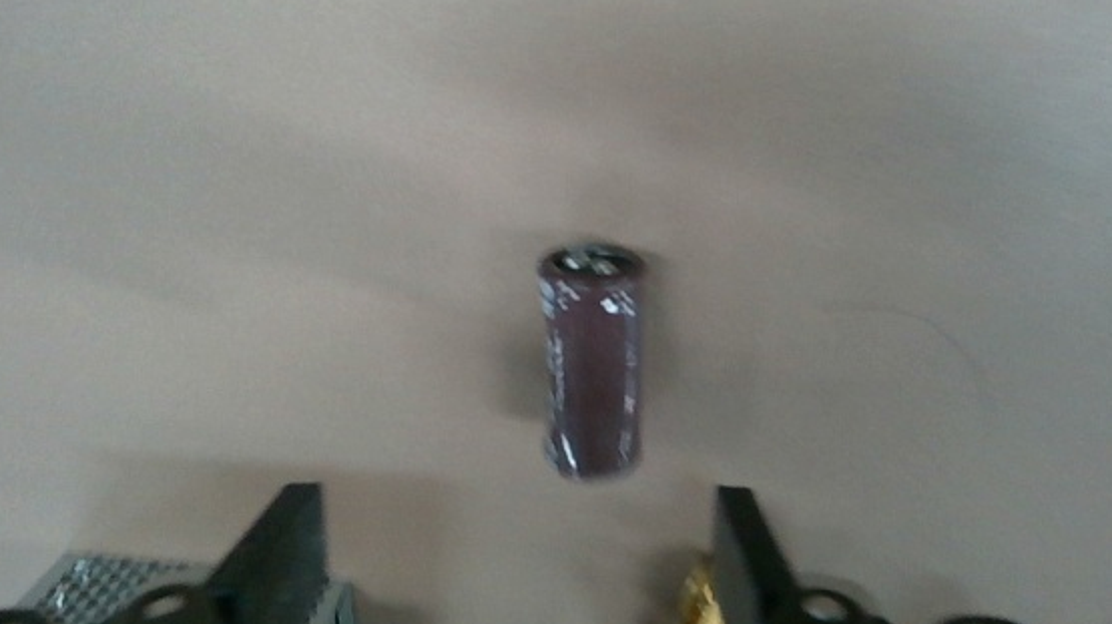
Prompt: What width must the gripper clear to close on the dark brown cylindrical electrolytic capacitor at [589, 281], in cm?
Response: 2.5 centimeters

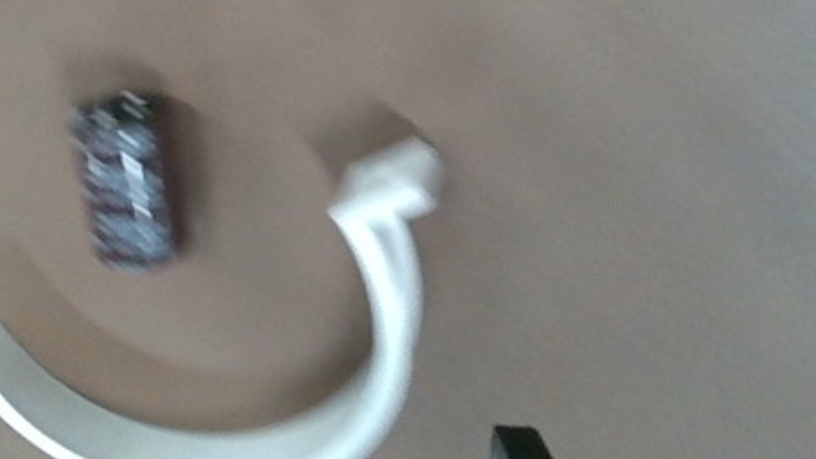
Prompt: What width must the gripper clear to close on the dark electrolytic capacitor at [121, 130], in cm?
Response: 2.6 centimeters

